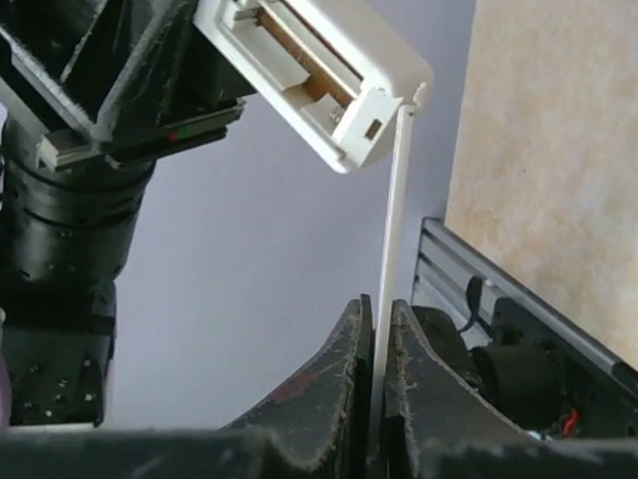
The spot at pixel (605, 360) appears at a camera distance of 399 millimeters.
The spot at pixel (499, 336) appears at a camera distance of 508 millimeters.
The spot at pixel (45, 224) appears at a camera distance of 272 millimeters.
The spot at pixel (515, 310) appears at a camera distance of 502 millimeters.
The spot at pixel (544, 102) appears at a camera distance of 480 millimeters.
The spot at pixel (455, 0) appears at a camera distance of 649 millimeters.
